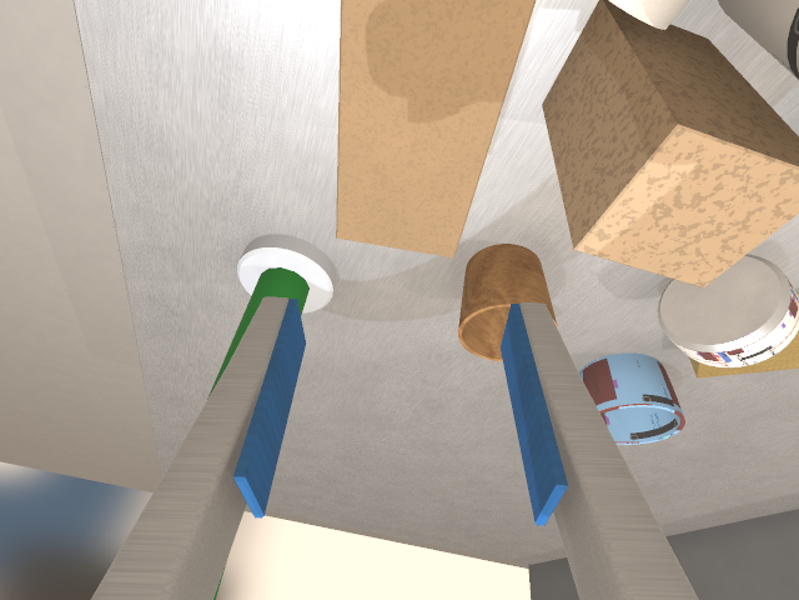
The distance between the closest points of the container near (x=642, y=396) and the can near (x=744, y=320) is 8 centimetres.
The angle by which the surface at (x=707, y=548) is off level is 90 degrees.
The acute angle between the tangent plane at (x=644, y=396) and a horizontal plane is 89 degrees.
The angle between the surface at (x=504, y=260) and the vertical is 5 degrees.
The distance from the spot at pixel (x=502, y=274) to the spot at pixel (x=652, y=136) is 19 centimetres.
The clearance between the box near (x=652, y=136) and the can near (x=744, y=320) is 14 centimetres.
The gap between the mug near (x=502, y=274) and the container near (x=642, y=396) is 10 centimetres.
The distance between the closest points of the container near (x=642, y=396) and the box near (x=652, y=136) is 25 centimetres.
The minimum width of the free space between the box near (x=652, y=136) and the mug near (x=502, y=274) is 11 centimetres.
